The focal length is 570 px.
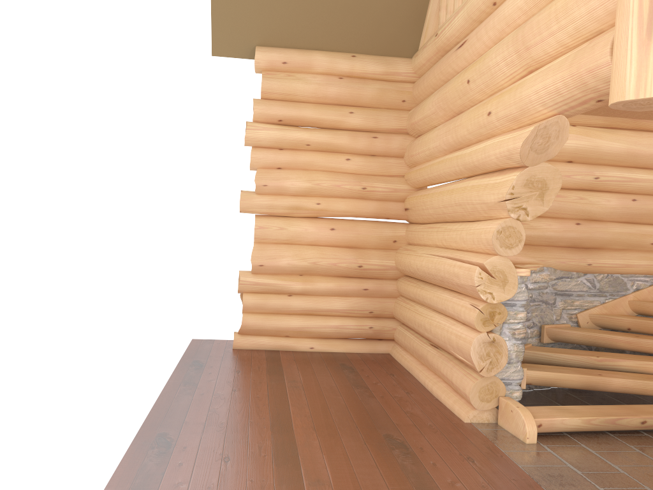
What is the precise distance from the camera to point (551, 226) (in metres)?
6.75

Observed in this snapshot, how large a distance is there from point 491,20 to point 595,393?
14.6 ft

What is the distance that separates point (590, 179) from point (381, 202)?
2.88 m

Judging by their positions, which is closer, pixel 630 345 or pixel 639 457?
pixel 639 457

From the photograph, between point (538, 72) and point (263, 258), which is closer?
point (538, 72)

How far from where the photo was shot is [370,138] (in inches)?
324

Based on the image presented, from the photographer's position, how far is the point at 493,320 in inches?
213

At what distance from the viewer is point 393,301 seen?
334 inches

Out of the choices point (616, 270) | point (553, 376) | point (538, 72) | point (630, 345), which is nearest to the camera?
point (538, 72)

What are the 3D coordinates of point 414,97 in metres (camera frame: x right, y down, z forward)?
(1.29, -2.15, 8.25)

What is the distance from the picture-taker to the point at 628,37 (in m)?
3.19

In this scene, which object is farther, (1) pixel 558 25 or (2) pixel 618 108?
(1) pixel 558 25

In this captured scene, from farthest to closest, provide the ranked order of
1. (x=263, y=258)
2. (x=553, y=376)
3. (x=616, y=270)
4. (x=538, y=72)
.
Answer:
(x=263, y=258)
(x=616, y=270)
(x=553, y=376)
(x=538, y=72)

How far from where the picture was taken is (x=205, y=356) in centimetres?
767

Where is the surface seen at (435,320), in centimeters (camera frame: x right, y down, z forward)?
(127, 88, 661)

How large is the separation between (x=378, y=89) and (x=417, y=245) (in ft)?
7.72

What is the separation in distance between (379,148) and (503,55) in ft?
10.9

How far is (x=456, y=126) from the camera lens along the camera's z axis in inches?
243

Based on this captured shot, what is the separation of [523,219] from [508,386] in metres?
1.66

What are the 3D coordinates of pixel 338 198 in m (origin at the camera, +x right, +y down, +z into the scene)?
(0.17, -0.68, 8.37)

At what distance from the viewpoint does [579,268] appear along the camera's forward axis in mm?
6853

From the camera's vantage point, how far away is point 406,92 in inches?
327

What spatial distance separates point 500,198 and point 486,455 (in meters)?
2.24
